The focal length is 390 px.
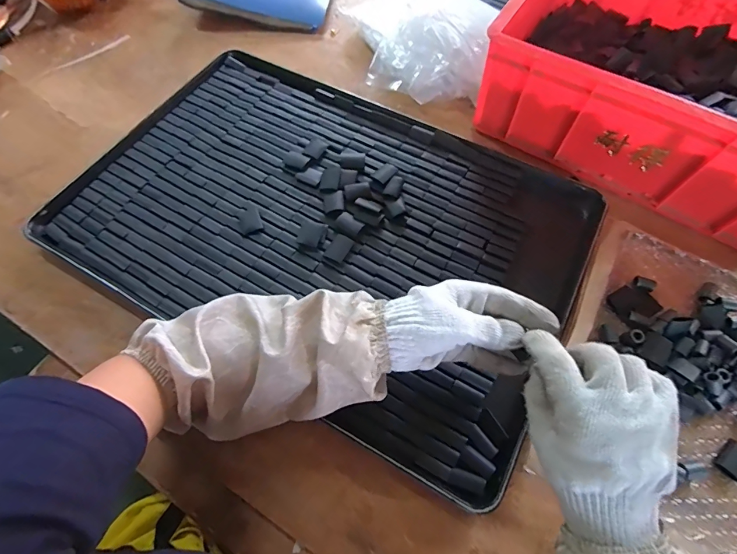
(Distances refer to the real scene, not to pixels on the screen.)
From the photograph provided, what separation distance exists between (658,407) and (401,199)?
1.071ft

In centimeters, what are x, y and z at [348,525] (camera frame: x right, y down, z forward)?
(-1.8, 22.3, 35.1)

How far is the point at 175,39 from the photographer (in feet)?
2.166

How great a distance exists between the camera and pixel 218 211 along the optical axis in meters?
0.481

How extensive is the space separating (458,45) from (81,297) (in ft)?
1.959

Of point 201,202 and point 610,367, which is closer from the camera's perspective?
point 610,367

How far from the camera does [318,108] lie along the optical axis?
56.3cm

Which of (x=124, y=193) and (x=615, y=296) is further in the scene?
(x=124, y=193)

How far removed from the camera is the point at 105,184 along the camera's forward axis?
0.503 metres

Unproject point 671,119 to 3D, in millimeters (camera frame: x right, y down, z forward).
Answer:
(306, -159, 393)

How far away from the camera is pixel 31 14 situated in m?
0.666

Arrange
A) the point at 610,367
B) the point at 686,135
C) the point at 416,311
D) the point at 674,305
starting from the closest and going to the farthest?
the point at 610,367
the point at 416,311
the point at 686,135
the point at 674,305

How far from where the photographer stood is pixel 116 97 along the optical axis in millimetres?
602

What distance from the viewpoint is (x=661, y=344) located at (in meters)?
0.403

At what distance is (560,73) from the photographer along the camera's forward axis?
1.392 feet

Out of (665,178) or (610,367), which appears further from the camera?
(665,178)

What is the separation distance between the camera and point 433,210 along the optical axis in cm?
47.9

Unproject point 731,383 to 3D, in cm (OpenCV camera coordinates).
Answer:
(36.1, 10.6, 38.6)

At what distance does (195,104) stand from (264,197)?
21.1 cm

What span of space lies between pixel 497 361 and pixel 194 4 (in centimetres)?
73.4

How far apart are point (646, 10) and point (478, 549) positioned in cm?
73.2

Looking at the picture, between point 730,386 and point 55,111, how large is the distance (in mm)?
910

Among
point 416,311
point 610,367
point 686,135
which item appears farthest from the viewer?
point 686,135
